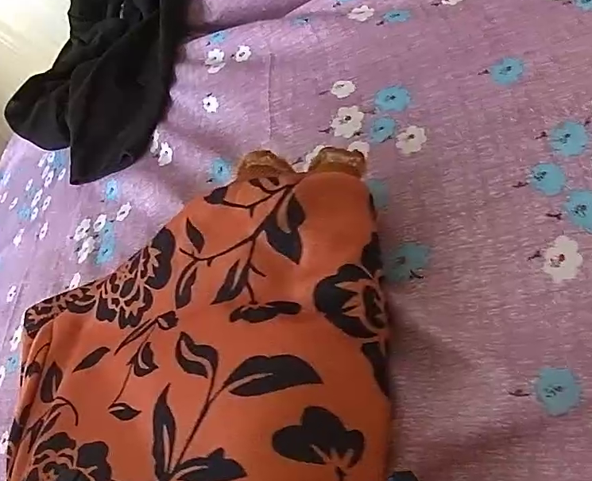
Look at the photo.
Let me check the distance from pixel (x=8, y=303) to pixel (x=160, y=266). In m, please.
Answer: Roughly 0.342 m.
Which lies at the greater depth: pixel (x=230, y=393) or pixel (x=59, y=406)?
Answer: That would be pixel (x=59, y=406).
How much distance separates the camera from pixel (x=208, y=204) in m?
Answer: 0.236 m.
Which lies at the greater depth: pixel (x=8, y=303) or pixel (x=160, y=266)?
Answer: Pixel (x=8, y=303), it's more distant.
